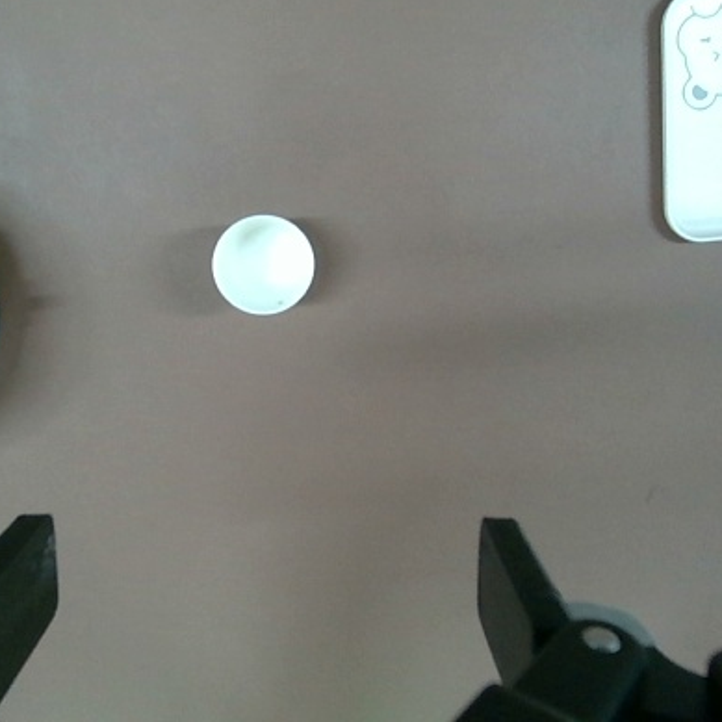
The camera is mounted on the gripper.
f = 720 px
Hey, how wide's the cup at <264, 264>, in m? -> That'd be about 0.078 m.
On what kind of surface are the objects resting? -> A plain, greyish-brown flat surface.
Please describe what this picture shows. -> The picture shows a round white object and part of a white rectangular item with a bear drawing on a plain greyish-brown surface, with dark gripper fingers visible at the lower edges.
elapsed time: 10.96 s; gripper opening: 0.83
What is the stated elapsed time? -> 10.96 s
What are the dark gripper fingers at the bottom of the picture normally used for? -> Grasping and holding objects.
